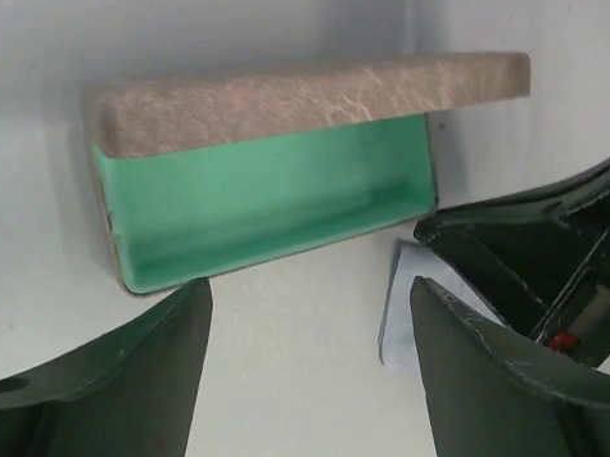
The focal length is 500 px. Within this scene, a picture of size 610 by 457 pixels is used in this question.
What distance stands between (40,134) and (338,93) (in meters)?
0.115

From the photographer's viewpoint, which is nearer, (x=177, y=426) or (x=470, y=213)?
(x=177, y=426)

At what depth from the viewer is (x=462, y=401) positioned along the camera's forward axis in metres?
0.099

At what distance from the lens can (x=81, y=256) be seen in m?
0.199

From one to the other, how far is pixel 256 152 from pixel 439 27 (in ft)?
0.420

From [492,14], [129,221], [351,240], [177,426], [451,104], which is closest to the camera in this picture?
[177,426]

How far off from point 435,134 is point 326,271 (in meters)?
0.099

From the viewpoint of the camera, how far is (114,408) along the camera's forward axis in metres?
0.080

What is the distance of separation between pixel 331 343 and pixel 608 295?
0.128m

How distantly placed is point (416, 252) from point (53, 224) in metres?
0.179

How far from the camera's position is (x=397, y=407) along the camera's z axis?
284mm

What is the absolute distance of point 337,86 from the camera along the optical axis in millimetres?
149

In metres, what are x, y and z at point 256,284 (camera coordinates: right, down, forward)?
(-0.023, 0.026, 0.235)

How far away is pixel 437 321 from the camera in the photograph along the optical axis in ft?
0.390

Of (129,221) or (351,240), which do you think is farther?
(351,240)

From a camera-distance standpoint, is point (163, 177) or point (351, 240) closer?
point (163, 177)

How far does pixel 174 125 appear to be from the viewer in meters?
0.129

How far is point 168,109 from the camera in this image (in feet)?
0.417

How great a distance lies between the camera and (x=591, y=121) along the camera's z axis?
1.105 feet

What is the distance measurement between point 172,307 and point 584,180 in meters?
0.180

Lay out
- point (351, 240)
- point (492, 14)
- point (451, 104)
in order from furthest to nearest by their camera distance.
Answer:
point (492, 14) → point (351, 240) → point (451, 104)

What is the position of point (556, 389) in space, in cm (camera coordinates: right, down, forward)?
(3.3, 2.1, 6.6)

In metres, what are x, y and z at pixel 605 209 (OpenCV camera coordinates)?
(0.112, -0.007, 0.183)
